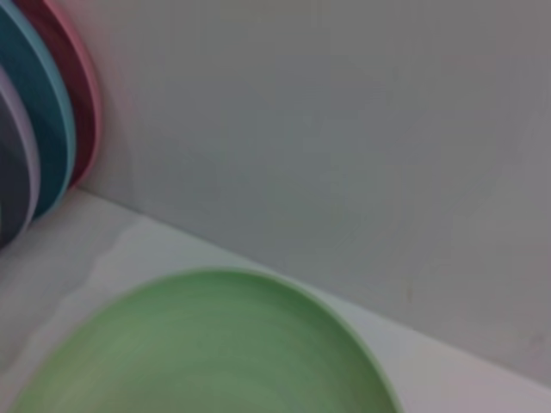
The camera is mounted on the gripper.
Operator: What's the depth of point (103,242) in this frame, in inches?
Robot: 16.0 inches.
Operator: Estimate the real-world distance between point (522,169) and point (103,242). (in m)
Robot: 0.299 metres.
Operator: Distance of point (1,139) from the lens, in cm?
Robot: 30.3 centimetres.
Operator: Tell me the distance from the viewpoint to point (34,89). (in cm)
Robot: 32.8 centimetres.
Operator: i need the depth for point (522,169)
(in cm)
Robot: 28.9 centimetres.
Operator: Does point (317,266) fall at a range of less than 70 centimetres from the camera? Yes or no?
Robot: Yes.
